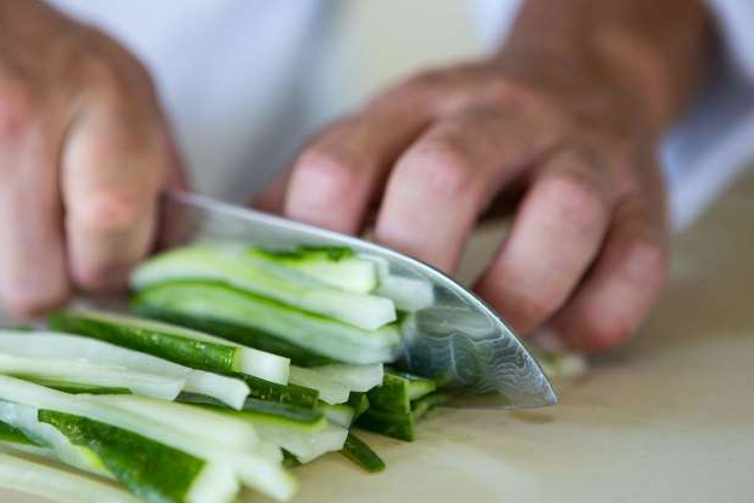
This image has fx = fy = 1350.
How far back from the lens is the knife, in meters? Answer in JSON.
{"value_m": 0.320}
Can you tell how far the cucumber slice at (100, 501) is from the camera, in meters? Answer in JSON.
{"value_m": 0.286}
